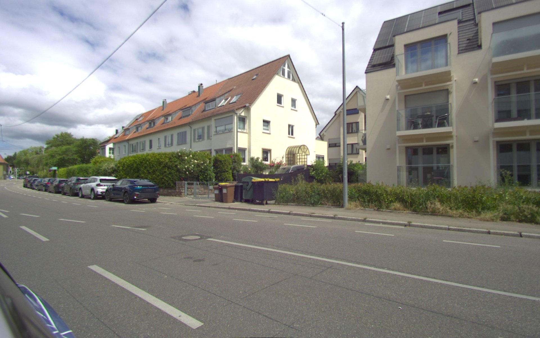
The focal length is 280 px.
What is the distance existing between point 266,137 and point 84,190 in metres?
15.7

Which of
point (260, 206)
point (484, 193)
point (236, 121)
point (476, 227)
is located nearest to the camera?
point (476, 227)

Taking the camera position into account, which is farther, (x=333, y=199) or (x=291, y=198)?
(x=291, y=198)

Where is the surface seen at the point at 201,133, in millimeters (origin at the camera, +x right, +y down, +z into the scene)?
(-7203, -3705, 31511)

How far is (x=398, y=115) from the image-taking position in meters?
14.7

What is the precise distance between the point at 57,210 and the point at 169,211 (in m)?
5.30

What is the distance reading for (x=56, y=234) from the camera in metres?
7.39

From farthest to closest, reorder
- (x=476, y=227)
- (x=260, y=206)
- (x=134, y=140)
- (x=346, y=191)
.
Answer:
(x=134, y=140), (x=260, y=206), (x=346, y=191), (x=476, y=227)

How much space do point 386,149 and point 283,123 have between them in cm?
1492

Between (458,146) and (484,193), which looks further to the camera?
(458,146)

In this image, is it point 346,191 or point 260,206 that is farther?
point 260,206

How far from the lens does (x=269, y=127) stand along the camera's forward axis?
2791 cm

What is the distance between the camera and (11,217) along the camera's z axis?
426 inches

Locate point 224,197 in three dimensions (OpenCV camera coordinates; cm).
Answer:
(-234, 161, 1578)

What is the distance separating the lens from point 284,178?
2045 cm

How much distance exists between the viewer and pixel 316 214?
11194 millimetres

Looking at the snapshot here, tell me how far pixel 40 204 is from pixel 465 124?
23.2 metres

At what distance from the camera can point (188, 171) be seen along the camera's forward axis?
20.0 m

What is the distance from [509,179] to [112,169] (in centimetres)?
2832

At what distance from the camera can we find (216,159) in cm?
2286

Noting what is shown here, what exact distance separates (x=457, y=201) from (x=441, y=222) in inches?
76.9

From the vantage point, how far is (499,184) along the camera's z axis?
11.1 meters

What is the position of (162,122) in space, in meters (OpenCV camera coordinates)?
(-15.21, -6.52, 41.24)
